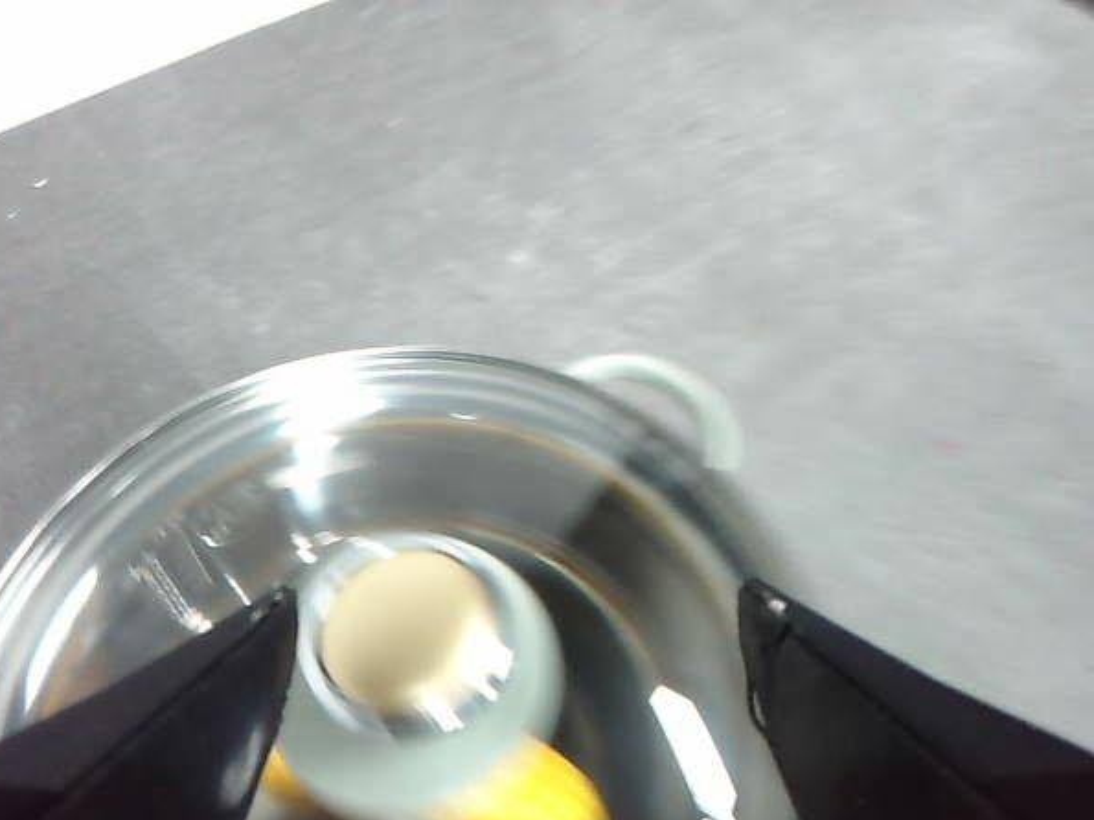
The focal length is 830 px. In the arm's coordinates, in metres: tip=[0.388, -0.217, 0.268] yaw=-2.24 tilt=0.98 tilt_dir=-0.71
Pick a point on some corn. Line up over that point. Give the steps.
Corn: at (534, 809)
Spot straight below the gripper: (500, 754)
Error right in the picture ≈ 0.013 m
Error up in the picture ≈ 0.006 m, ignoring height (the point only appears below the landing spot because of the viewpoint)
Picture right, in the arm's axes = (cos(yaw), sin(yaw)) = (cos(-2.24), sin(-2.24)) = (-0.620, -0.784)
Picture up, in the arm's axes = (-sin(yaw), cos(yaw)) = (0.784, -0.620)
Move = error right × picture right + error up × picture up = 0.013 × (-0.620, -0.784) + 0.006 × (0.784, -0.620) = (-0.003, -0.014) m
New position = tip + move = (0.388, -0.217) + (-0.003, -0.014) = (0.385, -0.231) m
Length of the move = √((-0.003)² + (-0.014)²) = 0.014 m
Lined up before moving (within 0.02 m)? 0.014 < 0.02, so yes
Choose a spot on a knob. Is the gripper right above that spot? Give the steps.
Knob: at (416, 671)
Spot straight below the gripper: (500, 754)
Error right in the picture ≈ -0.020 m
Error up in the picture ≈ 0.011 m
Picture right, in the arm's axes = (cos(yaw), sin(yaw)) = (cos(-2.24), sin(-2.24)) = (-0.620, -0.784)
Picture up, in the arm's axes = (-sin(yaw), cos(yaw)) = (0.784, -0.620)
Move = error right × picture right + error up × picture up = -0.020 × (-0.620, -0.784) + 0.011 × (0.784, -0.620) = (0.021, 0.009) m
New position = tip + move = (0.388, -0.217) + (0.021, 0.009) = (0.409, -0.208) m
Length of the move = √(0.021² + 0.009²) = 0.023 m
Lined up (within 0.02 m)? 0.023 ≥ 0.02, so no
